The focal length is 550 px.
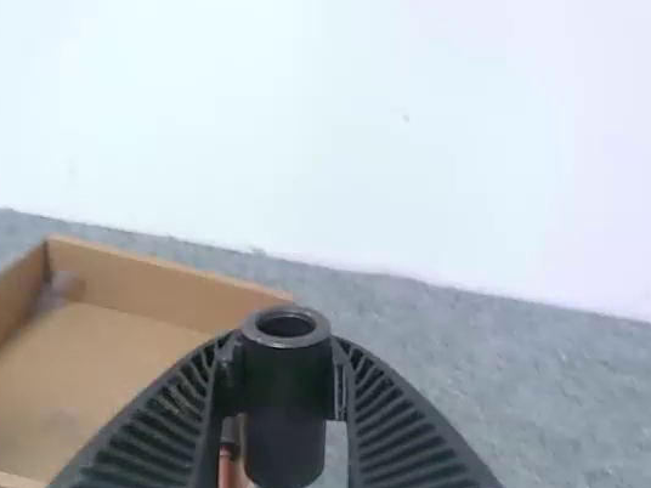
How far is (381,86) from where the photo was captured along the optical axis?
1.192 ft

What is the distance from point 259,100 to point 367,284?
0.158 metres

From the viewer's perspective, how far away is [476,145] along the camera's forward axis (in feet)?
1.248

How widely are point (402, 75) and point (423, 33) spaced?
0.094 feet

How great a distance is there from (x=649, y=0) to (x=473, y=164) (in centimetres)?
14.1

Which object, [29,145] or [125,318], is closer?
[125,318]

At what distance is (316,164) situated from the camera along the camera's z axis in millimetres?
393

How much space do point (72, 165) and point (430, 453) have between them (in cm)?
38.5

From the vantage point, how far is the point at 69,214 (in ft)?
1.377

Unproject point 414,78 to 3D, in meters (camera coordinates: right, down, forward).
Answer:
(0.059, -0.109, 0.359)

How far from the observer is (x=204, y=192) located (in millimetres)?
407

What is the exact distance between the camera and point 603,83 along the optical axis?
1.162 feet

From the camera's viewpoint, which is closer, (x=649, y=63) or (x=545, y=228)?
(x=649, y=63)

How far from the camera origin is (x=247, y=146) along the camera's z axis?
0.388m

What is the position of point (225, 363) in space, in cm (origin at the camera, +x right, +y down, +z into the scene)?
(-2.1, 2.5, 11.3)

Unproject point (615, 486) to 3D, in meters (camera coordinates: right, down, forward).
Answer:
(0.154, 0.129, 0.295)

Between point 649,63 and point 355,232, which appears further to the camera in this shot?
point 355,232

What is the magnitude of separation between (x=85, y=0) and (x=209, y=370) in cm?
32.3

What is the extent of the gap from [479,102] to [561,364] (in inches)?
7.33

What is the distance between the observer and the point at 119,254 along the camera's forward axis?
0.316 metres

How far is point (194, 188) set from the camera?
406 millimetres
